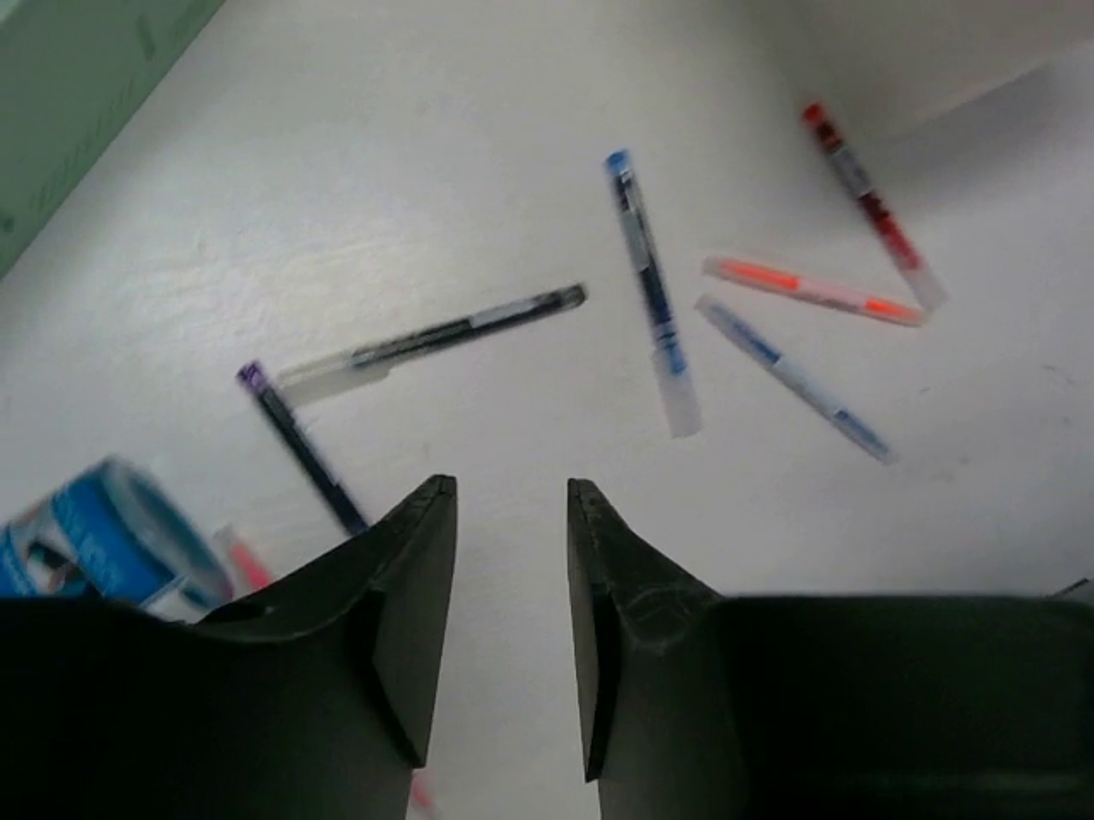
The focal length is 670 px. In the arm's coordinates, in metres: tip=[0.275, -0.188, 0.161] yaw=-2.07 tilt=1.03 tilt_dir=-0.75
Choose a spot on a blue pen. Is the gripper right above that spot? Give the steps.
Blue pen: at (735, 328)
Where the gripper would land: (391, 487)
Gap right in the image ≈ 0.175 m
Gap up in the image ≈ 0.081 m
Image right, in the arm's axes = (cos(yaw), sin(yaw)) = (cos(-2.07), sin(-2.07)) = (-0.479, -0.878)
Image up, in the arm's axes = (-sin(yaw), cos(yaw)) = (0.878, -0.479)
Move = gap right × image right + gap up × image up = 0.175 × (-0.479, -0.878) + 0.081 × (0.878, -0.479) = (-0.013, -0.192) m
New position = tip + move = (0.275, -0.188) + (-0.013, -0.192) = (0.262, -0.380) m
Length of the move = √((-0.013)² + (-0.192)²) = 0.192 m
Lined up (within 0.02 m)? 0.192 ≥ 0.02, so no
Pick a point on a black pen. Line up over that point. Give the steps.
Black pen: at (522, 311)
Where the gripper would land: (391, 487)
Gap right in the image ≈ 0.055 m
Gap up in the image ≈ 0.078 m
Image right, in the arm's axes = (cos(yaw), sin(yaw)) = (cos(-2.07), sin(-2.07)) = (-0.479, -0.878)
Image up, in the arm's axes = (-sin(yaw), cos(yaw)) = (0.878, -0.479)
Move = gap right × image right + gap up × image up = 0.055 × (-0.479, -0.878) + 0.078 × (0.878, -0.479) = (0.042, -0.086) m
New position = tip + move = (0.275, -0.188) + (0.042, -0.086) = (0.317, -0.274) m
Length of the move = √(0.042² + (-0.086)²) = 0.096 m
Lined up before moving (within 0.02 m)? 0.096 ≥ 0.02, so no
